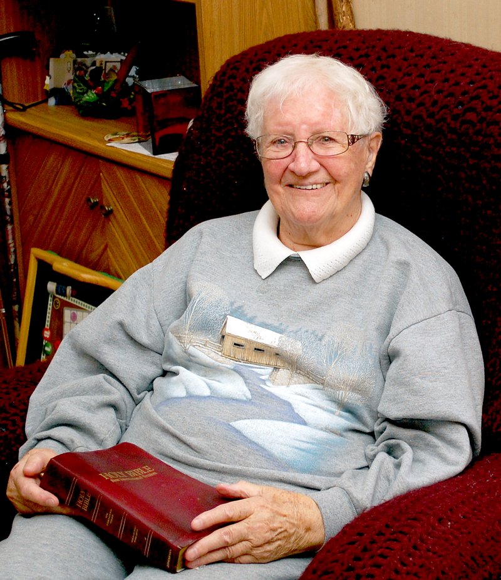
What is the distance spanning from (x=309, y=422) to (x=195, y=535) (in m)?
0.32

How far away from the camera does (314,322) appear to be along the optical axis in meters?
1.39

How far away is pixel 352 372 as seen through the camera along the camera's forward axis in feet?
4.42

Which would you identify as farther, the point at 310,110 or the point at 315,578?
the point at 310,110

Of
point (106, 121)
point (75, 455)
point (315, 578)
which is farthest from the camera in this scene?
point (106, 121)

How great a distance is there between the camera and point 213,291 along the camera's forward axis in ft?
4.85

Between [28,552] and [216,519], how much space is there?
31 cm

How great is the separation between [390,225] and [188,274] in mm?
410

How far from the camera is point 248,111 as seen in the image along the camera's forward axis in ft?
4.99

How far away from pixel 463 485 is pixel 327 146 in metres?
0.64

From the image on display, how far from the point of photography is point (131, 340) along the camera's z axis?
155 centimetres

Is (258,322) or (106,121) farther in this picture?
(106,121)

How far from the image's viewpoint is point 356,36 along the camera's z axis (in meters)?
1.57

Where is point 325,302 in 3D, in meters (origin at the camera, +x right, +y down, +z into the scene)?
(0.14, 0.02, 1.40)

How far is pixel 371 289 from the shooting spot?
1384mm

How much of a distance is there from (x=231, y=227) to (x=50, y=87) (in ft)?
4.94

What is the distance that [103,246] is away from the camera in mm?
2430

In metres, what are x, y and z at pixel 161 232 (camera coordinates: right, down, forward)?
(-0.26, -0.17, 2.20)

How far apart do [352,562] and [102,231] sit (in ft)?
5.24

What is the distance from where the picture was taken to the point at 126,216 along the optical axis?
230cm

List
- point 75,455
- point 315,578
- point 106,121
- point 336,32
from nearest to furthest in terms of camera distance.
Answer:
point 315,578
point 75,455
point 336,32
point 106,121

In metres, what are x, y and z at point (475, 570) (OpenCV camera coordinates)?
(0.32, 0.39, 1.07)
